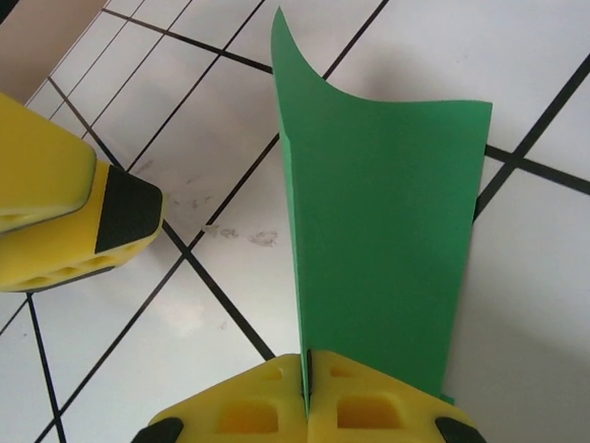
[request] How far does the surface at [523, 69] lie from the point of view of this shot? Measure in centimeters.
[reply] approximately 13.6 centimeters
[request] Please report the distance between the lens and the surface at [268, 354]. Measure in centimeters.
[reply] approximately 14.2 centimeters
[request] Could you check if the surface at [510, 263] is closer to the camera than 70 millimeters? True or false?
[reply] false
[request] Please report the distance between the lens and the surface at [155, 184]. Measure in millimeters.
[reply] approximately 233 millimeters
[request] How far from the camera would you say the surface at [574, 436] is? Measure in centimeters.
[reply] approximately 8.8 centimeters
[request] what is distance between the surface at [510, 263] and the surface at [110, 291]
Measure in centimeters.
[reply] approximately 18.9 centimeters
